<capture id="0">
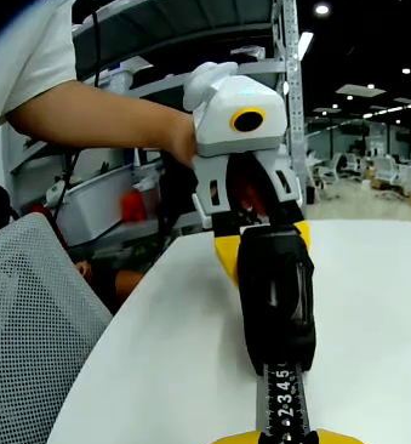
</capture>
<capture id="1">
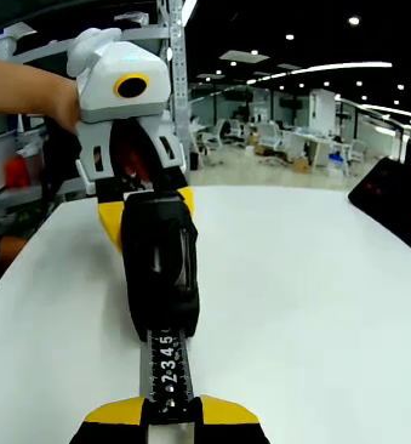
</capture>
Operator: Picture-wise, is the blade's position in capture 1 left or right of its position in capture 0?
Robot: left
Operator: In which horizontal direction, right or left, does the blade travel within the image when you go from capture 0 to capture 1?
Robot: left
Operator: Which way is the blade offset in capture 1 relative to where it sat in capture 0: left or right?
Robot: left
